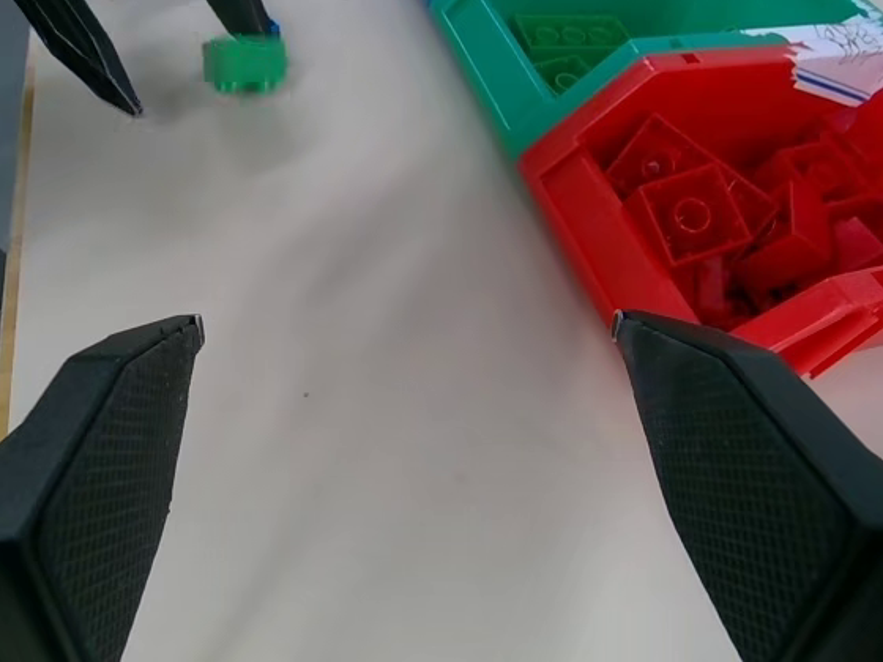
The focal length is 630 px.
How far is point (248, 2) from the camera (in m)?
0.30
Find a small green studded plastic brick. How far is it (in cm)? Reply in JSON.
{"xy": [238, 63], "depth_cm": 29.6}
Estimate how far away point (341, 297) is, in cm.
25.2
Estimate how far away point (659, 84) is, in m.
0.24
